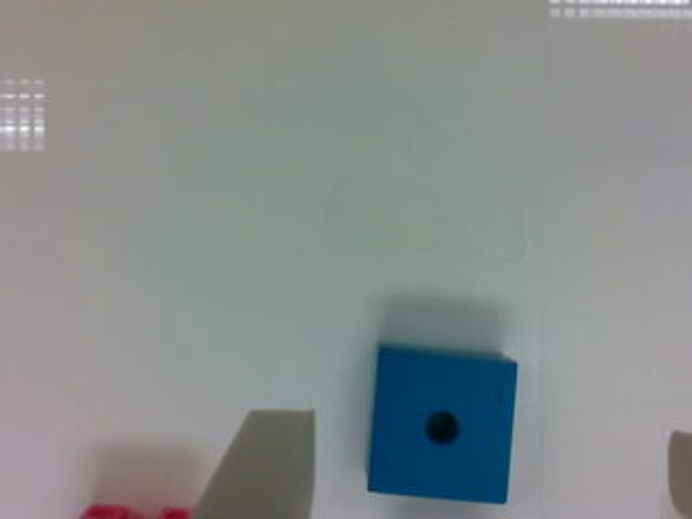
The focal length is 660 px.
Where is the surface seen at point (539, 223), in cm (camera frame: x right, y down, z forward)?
(10.1, -1.8, 35.1)

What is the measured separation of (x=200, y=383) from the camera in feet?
1.157

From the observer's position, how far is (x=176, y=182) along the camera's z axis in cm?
34.9

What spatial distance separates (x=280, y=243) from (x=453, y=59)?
132 mm

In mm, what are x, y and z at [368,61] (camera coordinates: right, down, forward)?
(11, -103, 348)

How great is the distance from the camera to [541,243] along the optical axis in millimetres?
352

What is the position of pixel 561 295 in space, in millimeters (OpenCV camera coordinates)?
(113, 20, 352)

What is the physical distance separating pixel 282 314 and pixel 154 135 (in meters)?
0.115

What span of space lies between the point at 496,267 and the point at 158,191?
182 millimetres

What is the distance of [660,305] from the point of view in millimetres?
353

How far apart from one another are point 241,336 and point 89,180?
0.372ft

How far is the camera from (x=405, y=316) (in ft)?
1.156

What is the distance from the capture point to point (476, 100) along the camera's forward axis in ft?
1.145

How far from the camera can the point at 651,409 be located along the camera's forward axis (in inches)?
13.94

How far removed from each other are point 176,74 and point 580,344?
0.256m

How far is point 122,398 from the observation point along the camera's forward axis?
35.2 centimetres

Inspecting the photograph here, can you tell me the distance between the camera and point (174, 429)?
0.353 metres
